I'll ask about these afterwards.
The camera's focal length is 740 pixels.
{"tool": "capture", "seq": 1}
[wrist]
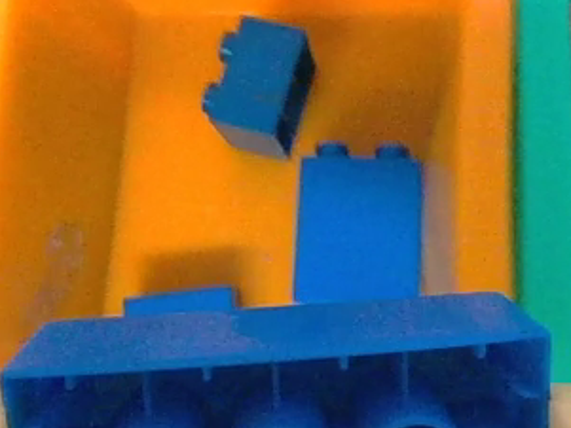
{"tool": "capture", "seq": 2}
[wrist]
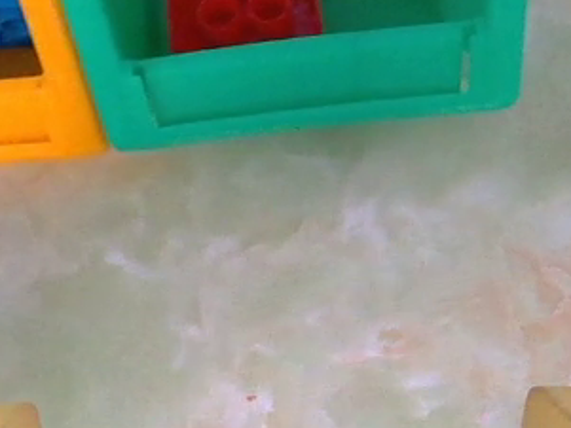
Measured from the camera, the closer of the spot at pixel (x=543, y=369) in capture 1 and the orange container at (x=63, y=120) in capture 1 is the spot at pixel (x=543, y=369) in capture 1.
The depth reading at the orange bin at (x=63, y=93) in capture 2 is 206 mm.
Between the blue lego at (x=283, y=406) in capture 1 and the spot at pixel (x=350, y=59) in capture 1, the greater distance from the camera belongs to the spot at pixel (x=350, y=59) in capture 1.
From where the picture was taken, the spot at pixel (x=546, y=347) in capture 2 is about 229 mm away.
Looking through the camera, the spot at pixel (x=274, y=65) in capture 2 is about 204 mm away.
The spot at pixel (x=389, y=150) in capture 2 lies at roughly 242 mm from the camera.
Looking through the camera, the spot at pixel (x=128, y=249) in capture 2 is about 247 mm away.
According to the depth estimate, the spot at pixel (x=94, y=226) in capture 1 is 215 mm from the camera.
